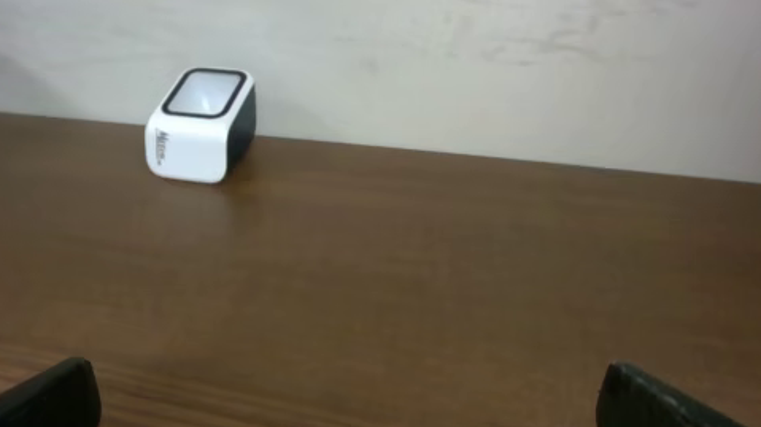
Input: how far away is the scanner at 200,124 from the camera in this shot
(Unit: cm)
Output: 52.2
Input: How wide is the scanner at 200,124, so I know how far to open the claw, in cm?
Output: 12.3
